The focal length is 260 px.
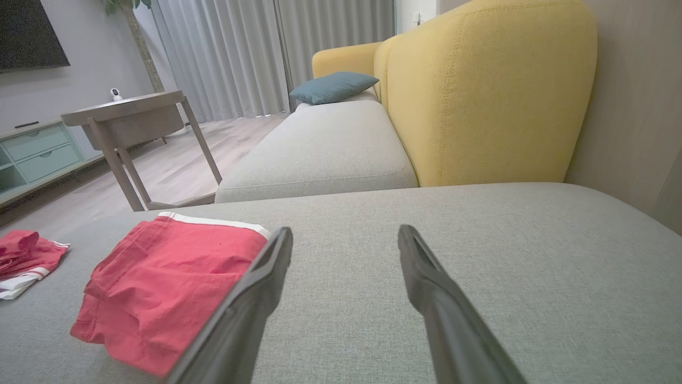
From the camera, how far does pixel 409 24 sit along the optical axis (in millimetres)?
2277

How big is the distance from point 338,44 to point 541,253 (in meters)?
3.75

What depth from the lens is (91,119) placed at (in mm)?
889

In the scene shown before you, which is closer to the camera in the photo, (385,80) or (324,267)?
(324,267)

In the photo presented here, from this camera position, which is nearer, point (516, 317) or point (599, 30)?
point (516, 317)

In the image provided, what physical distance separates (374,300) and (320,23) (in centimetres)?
385.0

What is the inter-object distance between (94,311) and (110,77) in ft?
11.59

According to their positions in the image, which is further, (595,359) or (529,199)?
(529,199)

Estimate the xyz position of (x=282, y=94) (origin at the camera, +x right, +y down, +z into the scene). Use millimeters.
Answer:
(-820, -1657, 3641)

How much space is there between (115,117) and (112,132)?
7.6cm

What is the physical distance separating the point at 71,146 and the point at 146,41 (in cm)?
188.7

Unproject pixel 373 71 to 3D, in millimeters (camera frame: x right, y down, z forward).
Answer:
(308, -1350, 2483)

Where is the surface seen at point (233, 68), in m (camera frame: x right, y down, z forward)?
(-1.462, -1.964, 3.510)

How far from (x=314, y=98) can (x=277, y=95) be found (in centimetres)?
237.3

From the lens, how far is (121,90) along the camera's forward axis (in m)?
2.73

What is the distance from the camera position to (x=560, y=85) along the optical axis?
475 millimetres

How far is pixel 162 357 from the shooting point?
8.43 inches

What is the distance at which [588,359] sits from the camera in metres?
0.20

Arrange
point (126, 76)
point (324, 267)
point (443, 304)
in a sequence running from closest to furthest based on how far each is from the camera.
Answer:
1. point (443, 304)
2. point (324, 267)
3. point (126, 76)

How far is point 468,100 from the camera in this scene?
19.84 inches

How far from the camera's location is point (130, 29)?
2734mm

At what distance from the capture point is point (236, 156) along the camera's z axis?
2.17 meters

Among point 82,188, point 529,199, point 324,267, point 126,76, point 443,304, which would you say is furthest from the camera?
point 126,76
